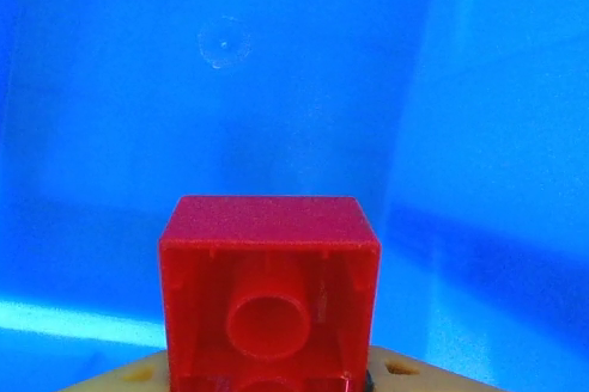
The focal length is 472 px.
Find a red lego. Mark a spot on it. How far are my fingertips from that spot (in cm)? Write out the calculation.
Where the fingertips would meet: pixel (268, 376), depth ≈ 9.3 cm
Red lego: pixel (269, 310), depth ≈ 7.5 cm
Ahead = object depth - fingertip depth = 7.5 - 9.3 = -1.8 cm
Right of the fingertips ≈ 0.0 cm
Down from the fingertips ≈ -1.7 cm
Total distance = √(ahead² + right² + down²) = √((-1.8)² + 0.0² + (-1.7)²) = 2.5 cm
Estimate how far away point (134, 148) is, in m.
0.147
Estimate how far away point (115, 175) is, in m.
0.148
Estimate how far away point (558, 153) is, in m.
0.106
